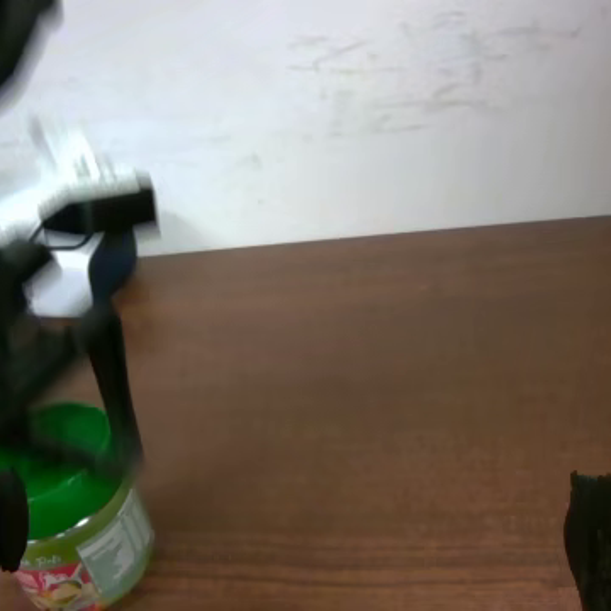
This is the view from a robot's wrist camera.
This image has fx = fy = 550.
Query: Q: how far are the fingertips from the jar at pixel <90, 533>?
(A) 18.2 centimeters
(B) 9.0 centimeters
(C) 36.8 centimeters
Result: (A)
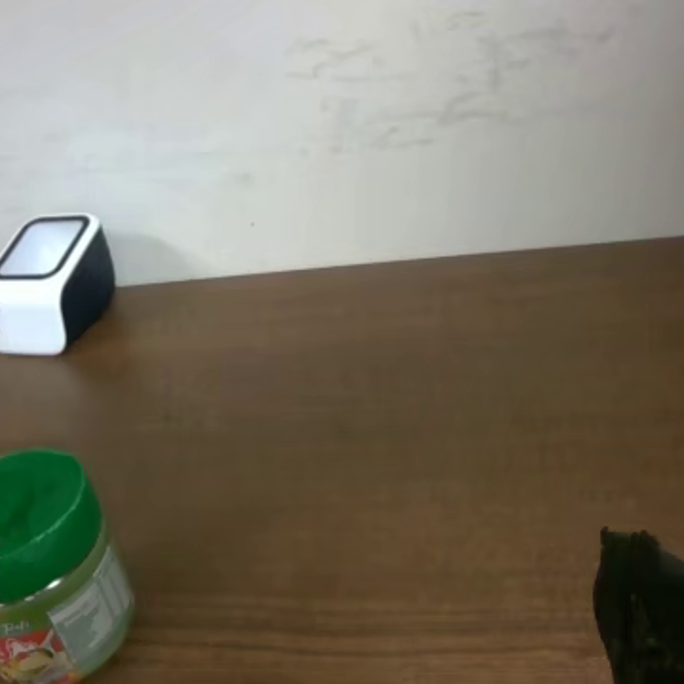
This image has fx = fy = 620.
Query: Q: how far are the fingertips from the jar at pixel <63, 595>?
(A) 117.0 centimeters
(B) 33.8 centimeters
(C) 18.2 centimeters
(D) 62.9 centimeters
Result: (C)
